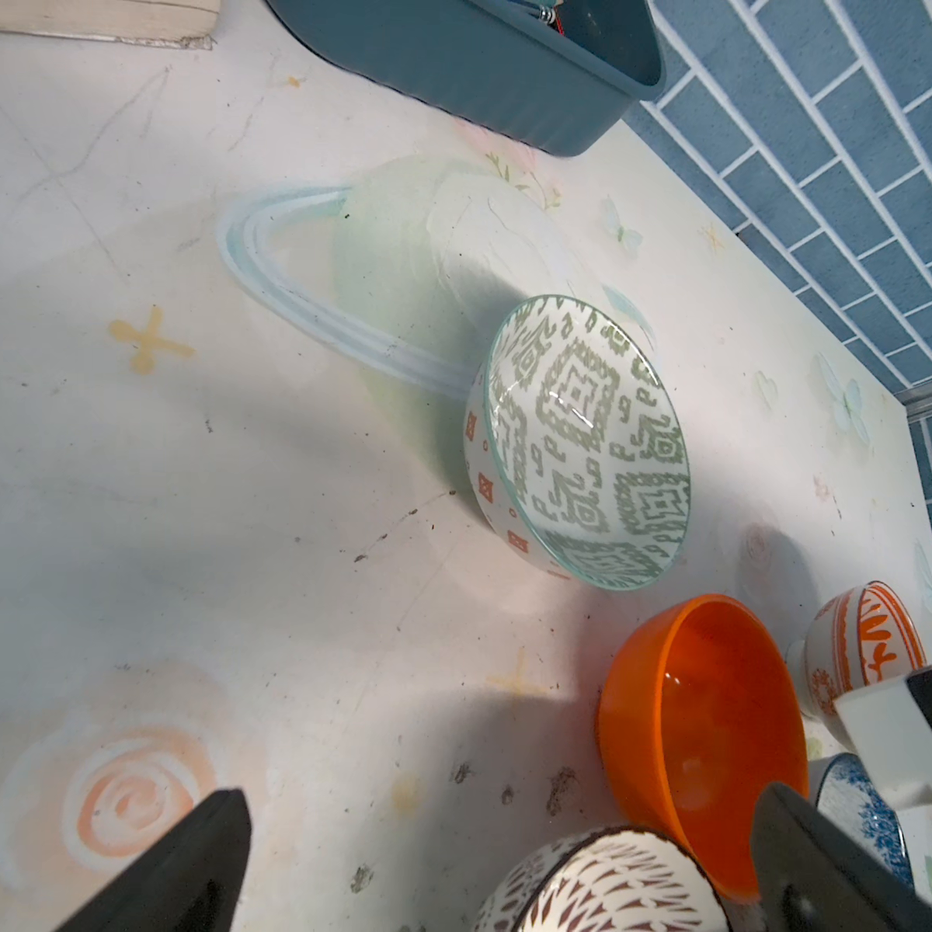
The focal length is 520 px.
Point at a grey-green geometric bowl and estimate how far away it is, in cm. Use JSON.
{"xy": [584, 425], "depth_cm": 26.2}
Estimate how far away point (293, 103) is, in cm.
23.2
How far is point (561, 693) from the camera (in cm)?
24.2
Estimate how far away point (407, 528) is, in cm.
21.6
